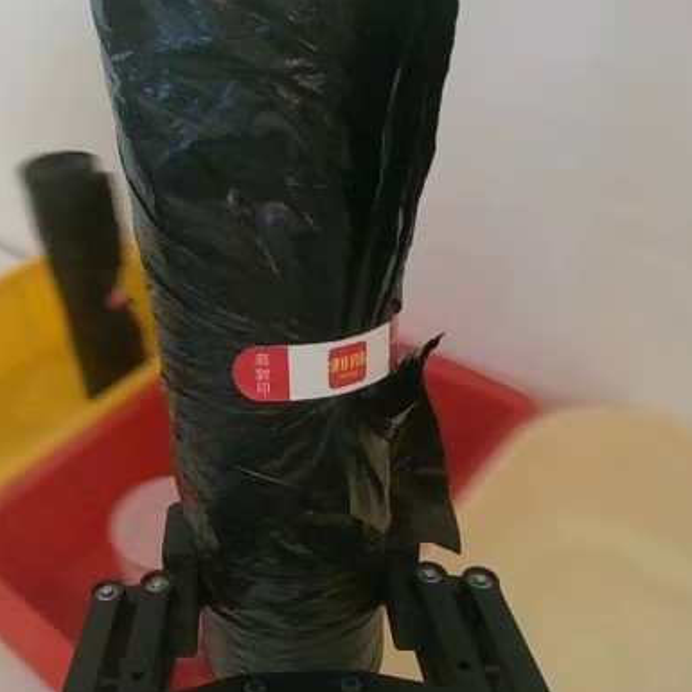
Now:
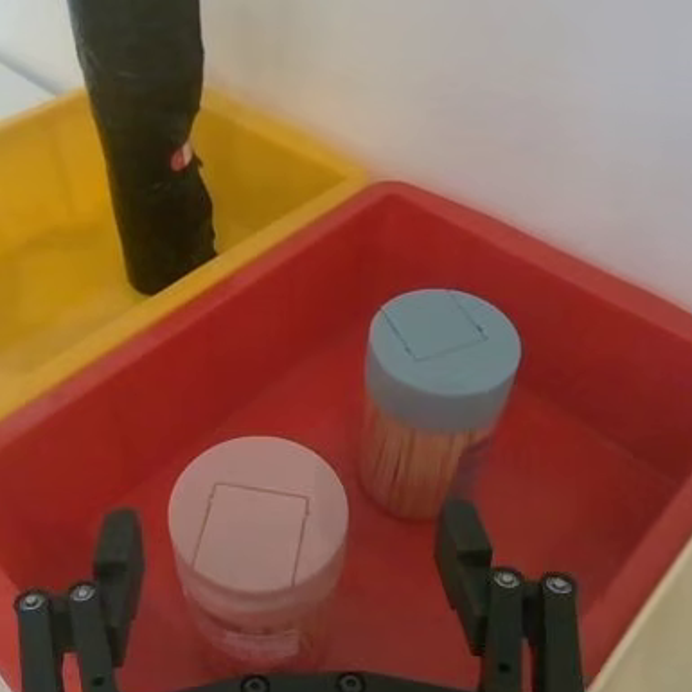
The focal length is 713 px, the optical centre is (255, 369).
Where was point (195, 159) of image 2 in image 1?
[126, 298]
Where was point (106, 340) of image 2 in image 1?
[67, 431]
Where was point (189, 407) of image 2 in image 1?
[132, 477]
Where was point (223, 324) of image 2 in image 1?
[151, 413]
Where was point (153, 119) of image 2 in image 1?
[91, 276]
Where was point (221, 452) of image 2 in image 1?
[146, 488]
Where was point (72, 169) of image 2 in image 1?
[35, 316]
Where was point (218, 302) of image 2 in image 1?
[145, 398]
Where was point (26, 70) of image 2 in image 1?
out of view
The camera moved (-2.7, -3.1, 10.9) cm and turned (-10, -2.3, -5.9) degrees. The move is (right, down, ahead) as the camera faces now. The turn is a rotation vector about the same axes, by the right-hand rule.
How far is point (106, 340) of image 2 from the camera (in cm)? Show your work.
In image 1: (67, 431)
Lens distortion: small
Without the rotation = (67, 431) rotated by (10, 2.3, 5.9) degrees = (98, 288)
Disparity in y = 288 − 340 = -52 px
Pixels from centre = 288 − 369 = -81 px
Depth = (focal length × move down − pixels from centre × move ahead) / disparity = (713 × (-3.1) − (-81) × 10.9) / (-52) = (-2210.3 − (-882.9)) / (-52) = -1327.4 / (-52) = 25.5 cm
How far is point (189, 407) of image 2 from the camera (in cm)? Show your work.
In image 1: (132, 477)
Lens distortion: small
Without the rotation = (132, 477) rotated by (10, 2.3, 5.9) degrees = (158, 340)
Disparity in y = 340 − 407 = -67 px
Pixels from centre = 340 − 369 = -29 px
Depth = (focal length × move down − pixels from centre × move ahead) / disparity = (713 × (-3.1) − (-29) × 10.9) / (-67) = (-2210.3 − (-316.1)) / (-67) = -1894.2 / (-67) = 28.3 cm
